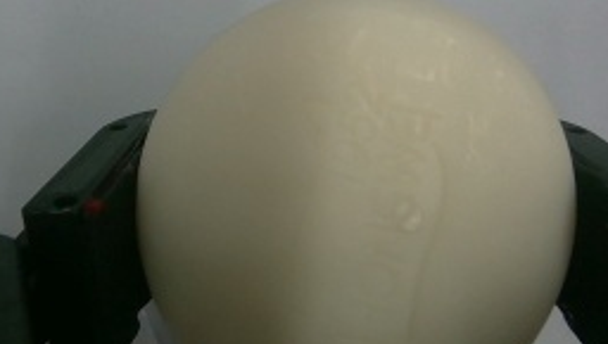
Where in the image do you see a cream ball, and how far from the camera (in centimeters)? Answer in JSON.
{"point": [355, 202], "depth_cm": 7}

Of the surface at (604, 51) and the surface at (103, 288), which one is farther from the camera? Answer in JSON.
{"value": "surface at (604, 51)"}

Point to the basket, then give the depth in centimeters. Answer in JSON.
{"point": null, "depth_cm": null}

